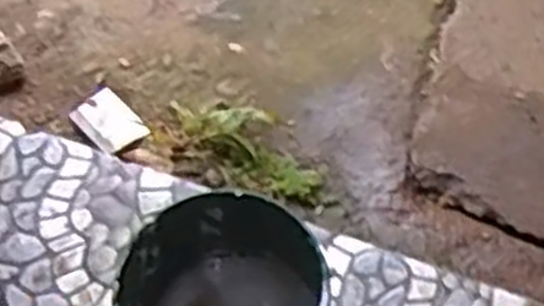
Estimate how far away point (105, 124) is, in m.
1.026
